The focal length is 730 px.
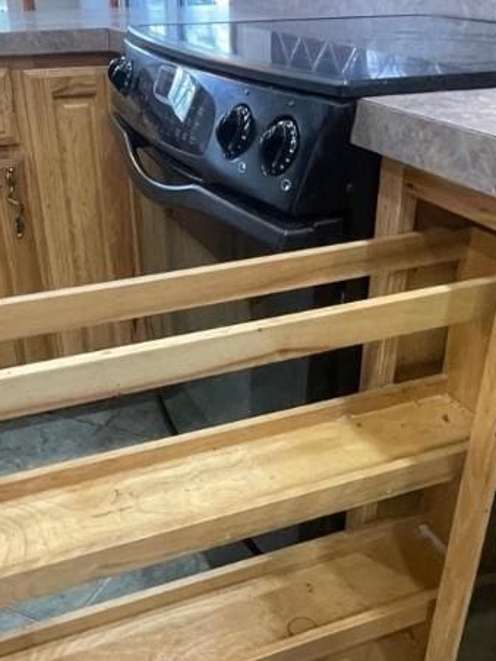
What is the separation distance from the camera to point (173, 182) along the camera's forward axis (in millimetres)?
1064

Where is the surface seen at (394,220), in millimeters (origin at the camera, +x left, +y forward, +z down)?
(-142, 728, -105)

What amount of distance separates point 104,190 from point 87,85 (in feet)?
0.68

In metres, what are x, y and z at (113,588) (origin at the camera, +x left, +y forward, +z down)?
(0.24, 1.26, 0.46)

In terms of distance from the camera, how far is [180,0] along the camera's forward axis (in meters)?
2.85

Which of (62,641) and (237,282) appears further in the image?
(62,641)

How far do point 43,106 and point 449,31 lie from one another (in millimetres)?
778

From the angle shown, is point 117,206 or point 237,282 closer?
point 237,282

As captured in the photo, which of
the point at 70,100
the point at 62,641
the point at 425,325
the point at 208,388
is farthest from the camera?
the point at 70,100

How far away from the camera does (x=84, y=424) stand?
5.77 feet

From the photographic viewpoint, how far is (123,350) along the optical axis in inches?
20.6

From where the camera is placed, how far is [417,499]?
947mm

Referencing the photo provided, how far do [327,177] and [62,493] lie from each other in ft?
1.26

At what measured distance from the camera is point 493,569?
64 centimetres

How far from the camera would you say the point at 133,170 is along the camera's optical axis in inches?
47.2

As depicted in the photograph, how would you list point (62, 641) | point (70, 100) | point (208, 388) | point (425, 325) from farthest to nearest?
point (70, 100) → point (208, 388) → point (62, 641) → point (425, 325)

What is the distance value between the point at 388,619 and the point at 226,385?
404 mm

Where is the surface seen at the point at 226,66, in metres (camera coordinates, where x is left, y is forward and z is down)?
(0.03, 0.87, -0.30)

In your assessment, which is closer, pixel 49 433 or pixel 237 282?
pixel 237 282

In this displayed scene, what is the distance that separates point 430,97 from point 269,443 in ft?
1.15

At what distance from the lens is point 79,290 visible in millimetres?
591

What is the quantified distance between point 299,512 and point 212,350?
0.60 ft

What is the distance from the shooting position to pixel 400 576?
0.86 meters
